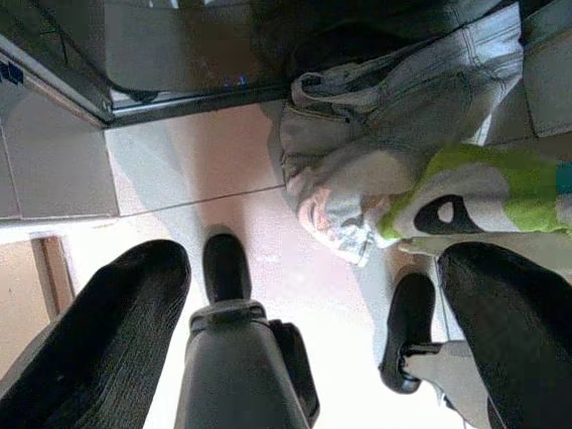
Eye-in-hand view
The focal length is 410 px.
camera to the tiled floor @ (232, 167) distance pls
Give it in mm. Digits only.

620

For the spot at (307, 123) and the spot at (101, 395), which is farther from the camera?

spot at (307, 123)

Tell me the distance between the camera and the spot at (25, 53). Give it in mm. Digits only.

350

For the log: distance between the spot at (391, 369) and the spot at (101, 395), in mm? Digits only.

651

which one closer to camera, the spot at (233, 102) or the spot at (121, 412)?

spot at (121, 412)

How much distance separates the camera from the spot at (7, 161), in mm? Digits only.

319

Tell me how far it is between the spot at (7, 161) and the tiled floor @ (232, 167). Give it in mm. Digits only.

332

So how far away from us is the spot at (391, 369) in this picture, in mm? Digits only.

643

